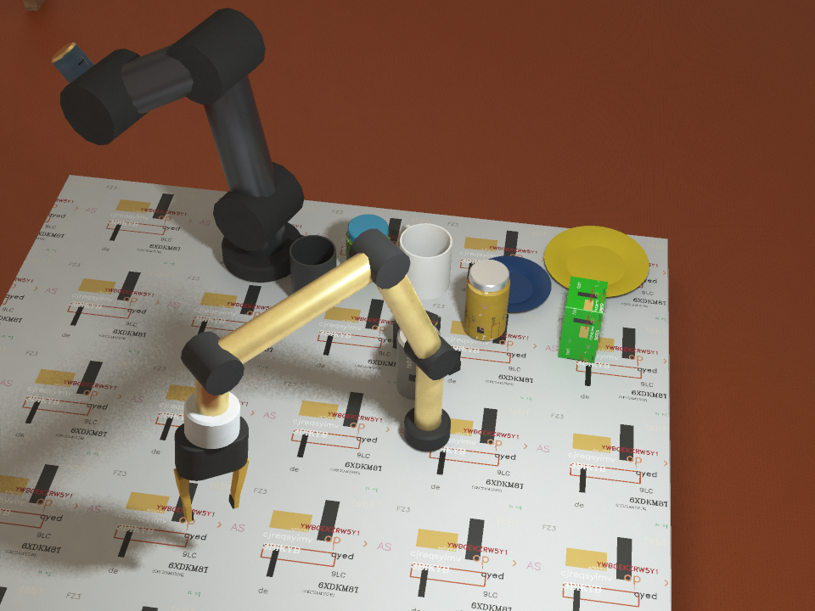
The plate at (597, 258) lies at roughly seven feet from the camera.
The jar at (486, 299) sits seven feet from the camera.
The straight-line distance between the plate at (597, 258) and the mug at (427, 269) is one foot.
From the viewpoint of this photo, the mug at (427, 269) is seven feet away.
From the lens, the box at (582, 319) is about seven feet away.
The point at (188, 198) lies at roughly eight feet from the camera.
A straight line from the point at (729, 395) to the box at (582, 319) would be four feet long.
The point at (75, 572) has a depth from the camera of six feet.
